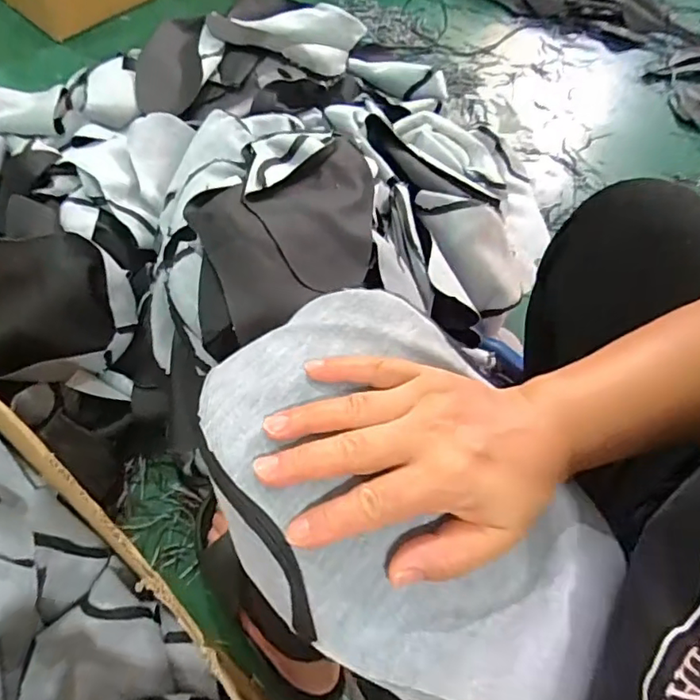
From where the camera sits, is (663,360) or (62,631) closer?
(663,360)

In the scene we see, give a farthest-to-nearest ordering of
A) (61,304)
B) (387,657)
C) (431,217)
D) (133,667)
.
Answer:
1. (431,217)
2. (61,304)
3. (133,667)
4. (387,657)

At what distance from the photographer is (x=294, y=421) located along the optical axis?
303 mm

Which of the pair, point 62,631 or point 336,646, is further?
point 62,631

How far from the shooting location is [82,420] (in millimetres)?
687

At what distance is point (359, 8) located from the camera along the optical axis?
1.31 meters

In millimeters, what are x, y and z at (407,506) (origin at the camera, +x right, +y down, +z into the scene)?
(26, 74, 283)

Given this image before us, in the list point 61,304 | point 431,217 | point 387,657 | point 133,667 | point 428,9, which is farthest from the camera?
point 428,9

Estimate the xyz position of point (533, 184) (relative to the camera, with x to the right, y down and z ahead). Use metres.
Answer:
(0.351, -0.329, 1.082)

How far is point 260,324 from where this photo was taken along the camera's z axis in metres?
0.57

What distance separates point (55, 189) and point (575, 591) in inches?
30.31

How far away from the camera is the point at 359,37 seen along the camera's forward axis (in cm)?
116.4

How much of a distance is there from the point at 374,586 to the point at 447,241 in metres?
0.64

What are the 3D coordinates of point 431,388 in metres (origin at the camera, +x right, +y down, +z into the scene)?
(0.043, 0.019, 0.315)

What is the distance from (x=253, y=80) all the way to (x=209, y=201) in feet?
1.66

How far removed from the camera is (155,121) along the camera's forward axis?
2.609 feet

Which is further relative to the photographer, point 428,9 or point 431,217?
point 428,9

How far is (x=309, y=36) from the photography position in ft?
3.69

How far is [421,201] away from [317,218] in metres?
0.27

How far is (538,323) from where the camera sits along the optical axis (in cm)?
53.5

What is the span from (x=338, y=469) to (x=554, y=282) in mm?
331

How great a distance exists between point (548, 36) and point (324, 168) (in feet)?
3.31

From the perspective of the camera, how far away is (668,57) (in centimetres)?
135.1
